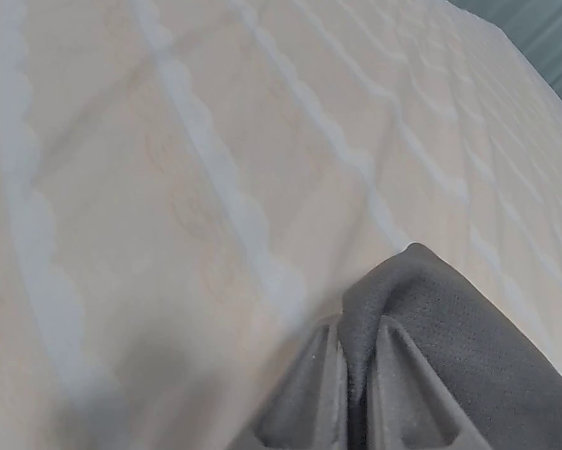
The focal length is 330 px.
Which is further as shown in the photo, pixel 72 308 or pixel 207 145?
pixel 207 145

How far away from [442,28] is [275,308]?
553 mm

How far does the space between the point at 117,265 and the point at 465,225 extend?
0.202m

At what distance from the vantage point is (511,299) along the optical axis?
188mm

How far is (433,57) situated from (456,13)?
46.6cm

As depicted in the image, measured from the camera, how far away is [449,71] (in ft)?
1.098

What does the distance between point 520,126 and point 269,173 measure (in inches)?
16.83

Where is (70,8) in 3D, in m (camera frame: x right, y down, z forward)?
(-0.118, -0.105, 0.138)

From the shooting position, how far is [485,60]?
1.571ft

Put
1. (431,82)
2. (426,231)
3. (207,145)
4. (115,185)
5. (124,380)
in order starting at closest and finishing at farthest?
1. (124,380)
2. (115,185)
3. (207,145)
4. (426,231)
5. (431,82)

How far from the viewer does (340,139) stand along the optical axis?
186 millimetres

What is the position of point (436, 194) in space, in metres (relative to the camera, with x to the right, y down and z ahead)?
(0.103, -0.018, 0.203)

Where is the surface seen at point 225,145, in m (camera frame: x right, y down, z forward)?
(-0.027, -0.036, 0.150)

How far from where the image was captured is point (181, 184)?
13.3 cm

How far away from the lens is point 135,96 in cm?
13.9

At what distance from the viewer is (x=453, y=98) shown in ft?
0.974

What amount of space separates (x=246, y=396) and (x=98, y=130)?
0.371 feet

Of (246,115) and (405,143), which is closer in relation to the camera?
(246,115)

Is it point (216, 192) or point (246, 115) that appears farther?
point (246, 115)

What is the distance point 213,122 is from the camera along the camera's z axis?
0.153 meters

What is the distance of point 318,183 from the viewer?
16.4cm

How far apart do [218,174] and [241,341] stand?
0.068 metres

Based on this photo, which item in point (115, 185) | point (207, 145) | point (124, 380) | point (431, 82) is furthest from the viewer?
point (431, 82)
